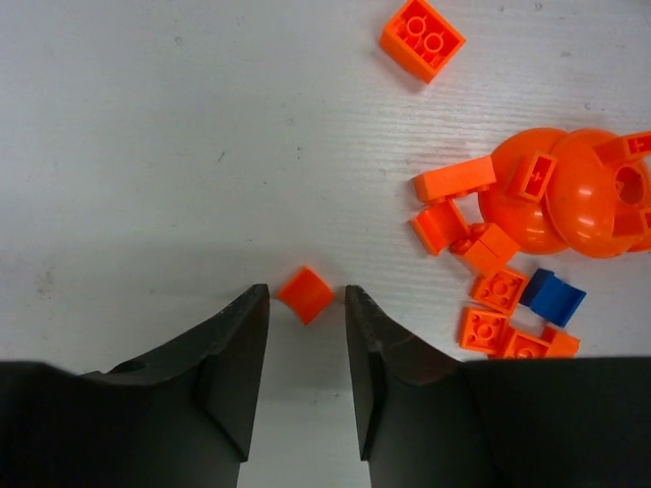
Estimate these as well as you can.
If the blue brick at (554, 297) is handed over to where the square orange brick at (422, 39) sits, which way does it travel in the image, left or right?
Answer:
Left.
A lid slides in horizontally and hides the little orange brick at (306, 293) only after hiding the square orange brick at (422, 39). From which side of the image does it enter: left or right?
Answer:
Right.
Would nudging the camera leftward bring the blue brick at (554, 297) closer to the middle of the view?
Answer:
No.
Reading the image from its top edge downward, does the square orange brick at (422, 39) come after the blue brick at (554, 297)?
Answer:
No.
